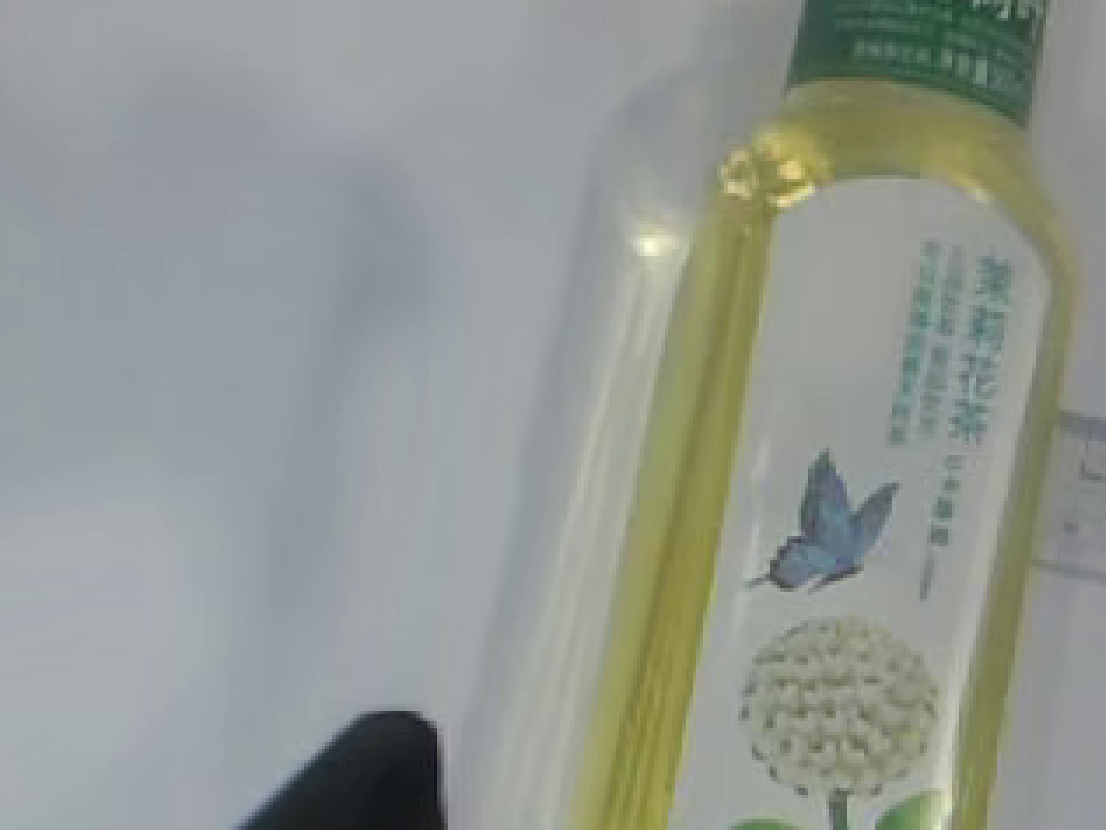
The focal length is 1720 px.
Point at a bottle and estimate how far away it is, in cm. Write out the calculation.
Location: (792, 747)
Opposite edges: (663, 369), (1049, 438)
Span in the image = sqrt((1049 - 663)^2 + (438 - 369)^2) = 392 px
True span: about 6.0 cm
Distance = focal length * true span / span in the image = 1720 * 6.0 / 392 = 26.3 cm
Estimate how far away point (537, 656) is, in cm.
29.9
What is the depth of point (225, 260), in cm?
29.6
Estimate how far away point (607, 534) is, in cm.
30.4
